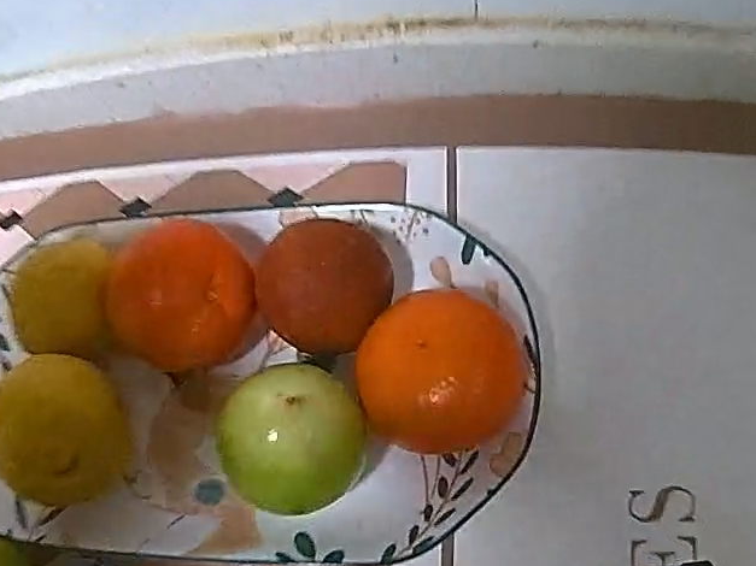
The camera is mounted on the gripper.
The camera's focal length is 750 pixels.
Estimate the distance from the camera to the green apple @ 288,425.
0.245 meters
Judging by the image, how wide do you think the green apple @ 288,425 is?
0.052 meters
